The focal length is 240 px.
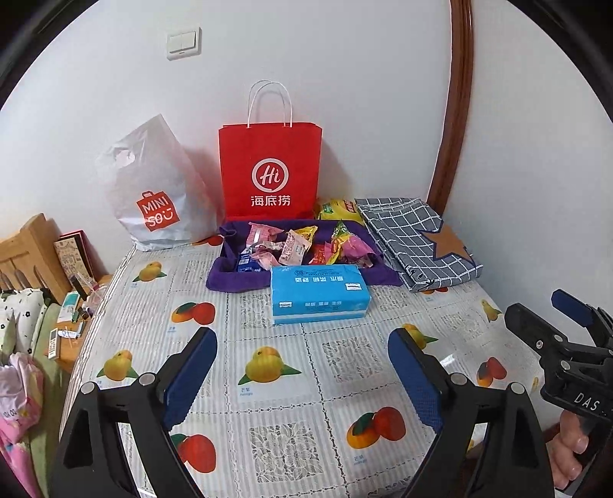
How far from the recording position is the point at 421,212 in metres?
0.626

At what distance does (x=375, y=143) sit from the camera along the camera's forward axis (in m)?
0.605

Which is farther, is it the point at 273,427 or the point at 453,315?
the point at 453,315

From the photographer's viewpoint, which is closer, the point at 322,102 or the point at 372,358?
the point at 372,358

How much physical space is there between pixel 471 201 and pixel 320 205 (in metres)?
0.493

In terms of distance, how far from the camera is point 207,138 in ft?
1.674

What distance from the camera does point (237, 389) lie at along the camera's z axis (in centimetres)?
27.6

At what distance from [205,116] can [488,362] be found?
0.826 meters

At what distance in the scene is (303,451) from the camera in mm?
218

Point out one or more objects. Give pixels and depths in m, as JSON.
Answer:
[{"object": "tabletop", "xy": [268, 383], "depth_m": 0.288}, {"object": "purple tray", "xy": [230, 274], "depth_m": 0.410}, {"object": "snacks", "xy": [295, 249], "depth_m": 0.479}, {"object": "blue tissue pack", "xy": [318, 293], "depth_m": 0.357}]

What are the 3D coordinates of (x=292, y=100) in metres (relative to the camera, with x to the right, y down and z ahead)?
(-0.025, -0.422, 0.493)

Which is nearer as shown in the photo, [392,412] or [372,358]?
[392,412]

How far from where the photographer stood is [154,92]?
1.260ft

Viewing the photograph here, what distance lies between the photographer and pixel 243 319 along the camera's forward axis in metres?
0.380

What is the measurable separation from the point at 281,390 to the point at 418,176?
75.9 centimetres

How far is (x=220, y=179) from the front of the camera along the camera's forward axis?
1.934 feet

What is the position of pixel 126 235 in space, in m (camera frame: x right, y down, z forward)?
(-0.587, -0.105, 0.620)

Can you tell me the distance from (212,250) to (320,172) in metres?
0.370
